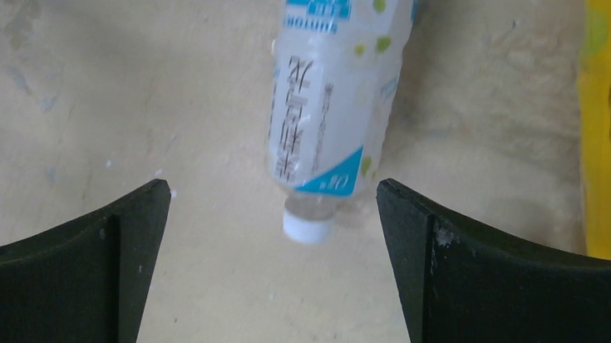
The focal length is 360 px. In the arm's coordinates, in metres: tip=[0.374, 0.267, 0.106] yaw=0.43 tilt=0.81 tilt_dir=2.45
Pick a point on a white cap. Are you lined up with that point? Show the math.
White cap: at (307, 231)
Going straight down, the gripper lands at: (297, 170)
Offset right in the image ≈ -0.002 m
Offset up in the image ≈ -0.041 m
Image right, in the arm's axes = (cos(yaw), sin(yaw)) = (cos(0.43), sin(0.43)) = (0.909, 0.417)
Image up, in the arm's axes = (-sin(yaw), cos(yaw)) = (-0.417, 0.909)
Move = offset right × image right + offset up × image up = -0.002 × (0.909, 0.417) + (-0.041) × (-0.417, 0.909) = (0.015, -0.038) m
Target = tip + move = (0.374, 0.267) + (0.015, -0.038) = (0.389, 0.229) m
Length of the move = √(0.015² + (-0.038)²) = 0.041 m
Lined up (within 0.02 m)? 0.041 ≥ 0.02, so no
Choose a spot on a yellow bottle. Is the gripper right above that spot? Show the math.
Yellow bottle: at (600, 56)
Going straight down, the gripper lands at: (297, 170)
Offset right in the image ≈ 0.115 m
Offset up in the image ≈ 0.052 m
Image right, in the arm's axes = (cos(yaw), sin(yaw)) = (cos(0.43), sin(0.43)) = (0.909, 0.417)
Image up, in the arm's axes = (-sin(yaw), cos(yaw)) = (-0.417, 0.909)
Move = offset right × image right + offset up × image up = 0.115 × (0.909, 0.417) + 0.052 × (-0.417, 0.909) = (0.083, 0.095) m
Target = tip + move = (0.374, 0.267) + (0.083, 0.095) = (0.457, 0.362) m
Length of the move = √(0.083² + 0.095²) = 0.126 m
Lined up (within 0.02 m)? 0.126 ≥ 0.02, so no
